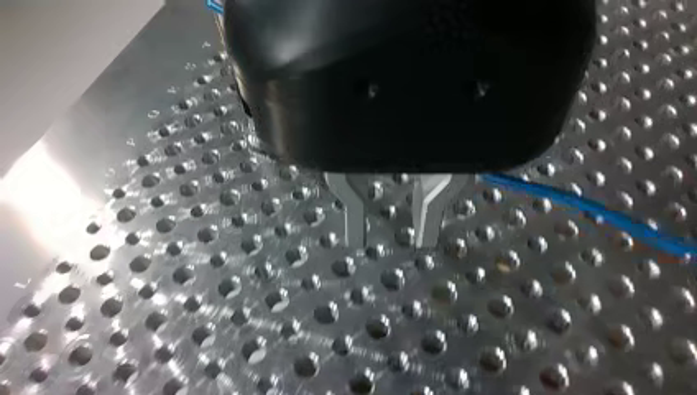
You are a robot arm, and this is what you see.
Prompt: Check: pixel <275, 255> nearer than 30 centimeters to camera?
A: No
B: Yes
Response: B

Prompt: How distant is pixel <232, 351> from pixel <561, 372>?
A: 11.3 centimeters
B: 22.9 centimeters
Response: A

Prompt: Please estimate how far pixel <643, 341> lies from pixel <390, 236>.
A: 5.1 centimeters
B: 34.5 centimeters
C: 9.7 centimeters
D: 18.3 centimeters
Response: C

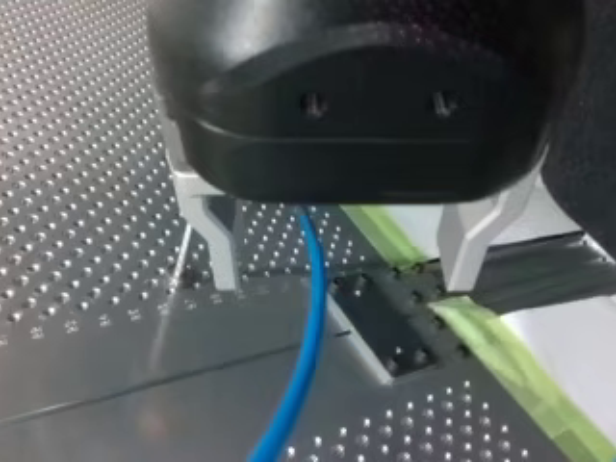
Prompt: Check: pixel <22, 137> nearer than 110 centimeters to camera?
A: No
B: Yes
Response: B

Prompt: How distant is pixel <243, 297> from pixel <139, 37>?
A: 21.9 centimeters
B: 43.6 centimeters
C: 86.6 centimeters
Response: B

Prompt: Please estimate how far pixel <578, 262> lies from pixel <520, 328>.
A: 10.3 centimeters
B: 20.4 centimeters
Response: B

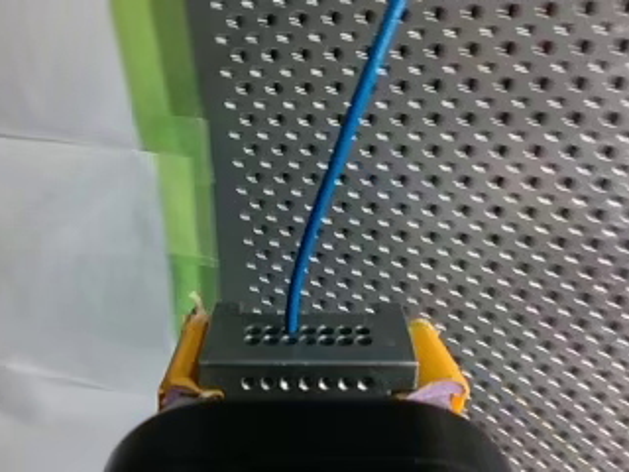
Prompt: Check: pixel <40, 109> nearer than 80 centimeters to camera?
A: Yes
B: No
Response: A

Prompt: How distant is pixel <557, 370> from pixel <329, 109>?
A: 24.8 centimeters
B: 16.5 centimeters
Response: A

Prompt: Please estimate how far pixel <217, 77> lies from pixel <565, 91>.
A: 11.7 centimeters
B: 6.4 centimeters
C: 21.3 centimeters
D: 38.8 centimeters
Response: C

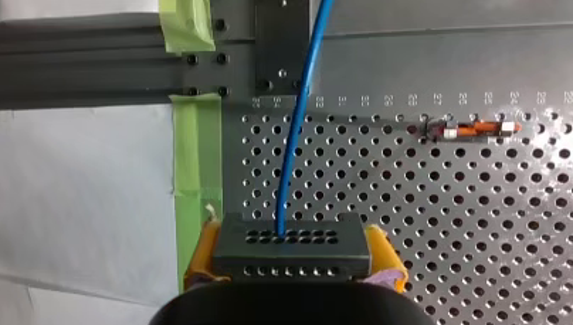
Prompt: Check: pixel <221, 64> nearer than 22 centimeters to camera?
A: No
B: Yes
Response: A

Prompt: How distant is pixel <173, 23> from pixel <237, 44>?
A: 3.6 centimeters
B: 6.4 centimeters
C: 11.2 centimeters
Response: B

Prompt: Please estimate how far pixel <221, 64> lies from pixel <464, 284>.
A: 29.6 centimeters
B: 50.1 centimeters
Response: A

